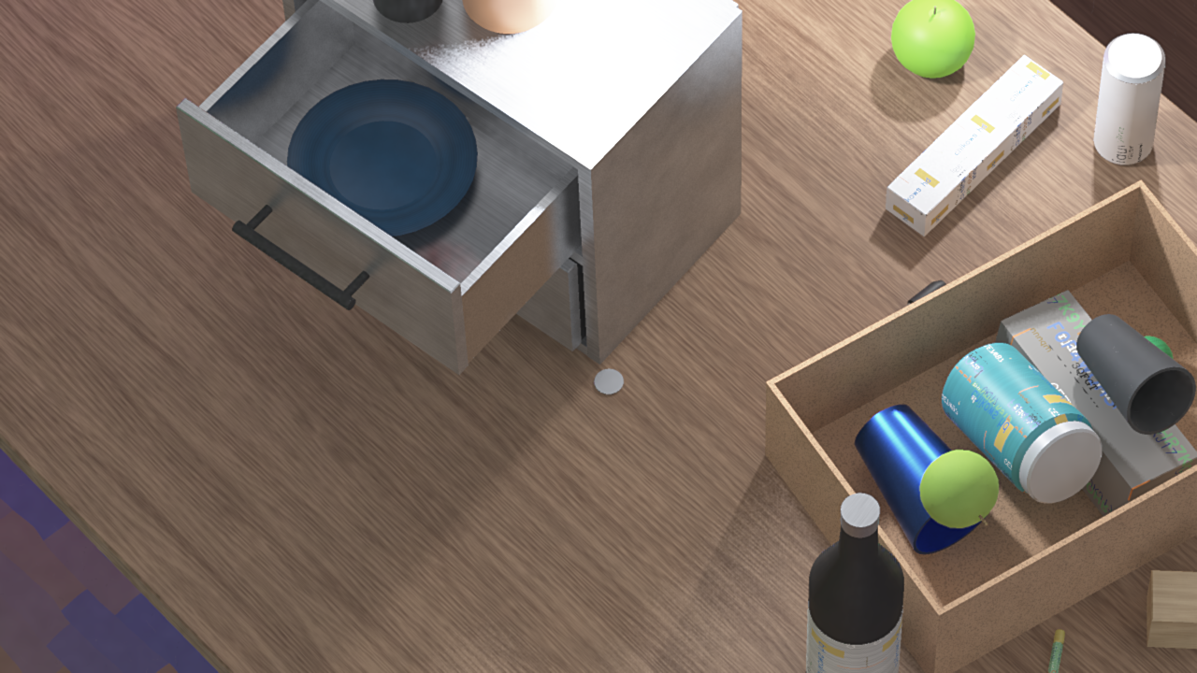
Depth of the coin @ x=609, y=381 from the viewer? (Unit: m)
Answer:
Its depth is about 3.83 m.
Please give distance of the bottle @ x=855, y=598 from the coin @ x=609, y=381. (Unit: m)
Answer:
I'd say 0.44 m.
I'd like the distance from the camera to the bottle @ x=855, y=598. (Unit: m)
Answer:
Looks like 3.48 m.
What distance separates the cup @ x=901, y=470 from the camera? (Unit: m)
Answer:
That's 3.70 m.
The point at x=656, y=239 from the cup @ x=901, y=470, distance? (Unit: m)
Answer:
Best guess: 0.30 m.
